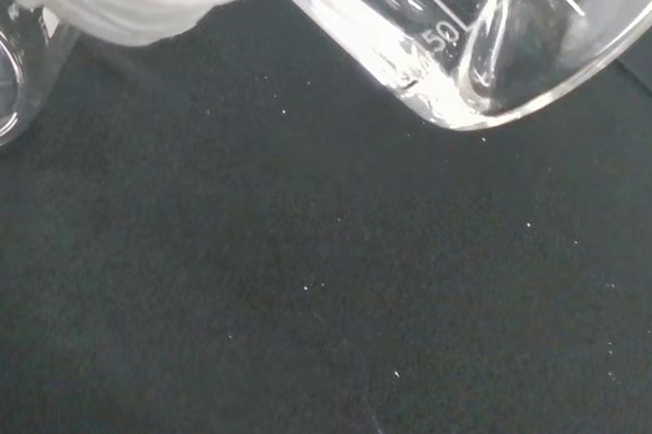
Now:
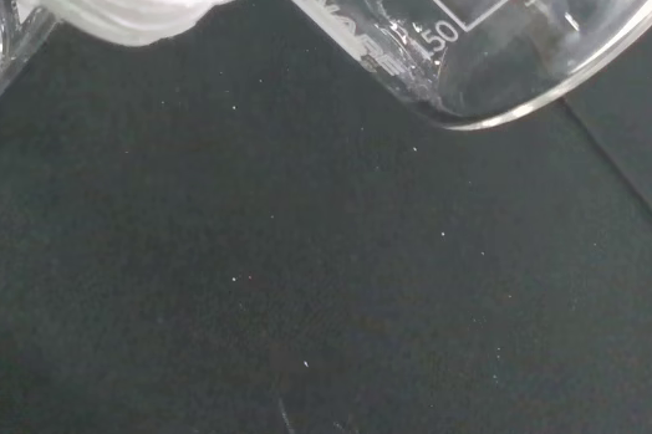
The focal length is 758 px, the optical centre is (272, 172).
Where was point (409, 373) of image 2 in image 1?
[514, 377]
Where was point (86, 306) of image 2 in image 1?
[149, 326]
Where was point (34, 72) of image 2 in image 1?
[71, 92]
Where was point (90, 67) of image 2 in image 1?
[129, 83]
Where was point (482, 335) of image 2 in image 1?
[589, 330]
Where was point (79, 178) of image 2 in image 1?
[128, 194]
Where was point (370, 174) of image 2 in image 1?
[438, 169]
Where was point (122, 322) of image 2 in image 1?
[190, 341]
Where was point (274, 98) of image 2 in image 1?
[325, 99]
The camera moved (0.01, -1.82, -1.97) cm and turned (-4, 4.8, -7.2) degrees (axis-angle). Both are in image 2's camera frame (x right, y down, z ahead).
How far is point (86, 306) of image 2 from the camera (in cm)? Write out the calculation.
In image 1: (149, 326)
Lens distortion: small
Corrected for the turn = (149, 326) rotated by (4, -4.8, 7.2) degrees = (69, 253)
Disparity in y = 253 - 306 = -53 px
Pixels from centre = 253 - 172 = 81 px
Depth = (focal length × move down - pixels from centre × move ahead) / disparity = (758 × (-1.82) - 81 × (-1.97)) / (-53) = (-1379.56 - (-159.57)) / (-53) = -1219.99 / (-53) = 23.0 cm
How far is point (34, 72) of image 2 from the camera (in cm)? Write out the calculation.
In image 1: (71, 92)
Lens distortion: small
Corrected for the turn = (71, 92) rotated by (4, -4.8, 7.2) degrees = (14, 6)
Disparity in y = 6 - 72 = -66 px
Pixels from centre = 6 - 172 = -166 px
Depth = (focal length × move down - pixels from centre × move ahead) / disparity = (758 × (-1.82) - (-166) × (-1.97)) / (-66) = (-1379.56 - 327.02) / (-66) = -1706.58 / (-66) = 25.9 cm
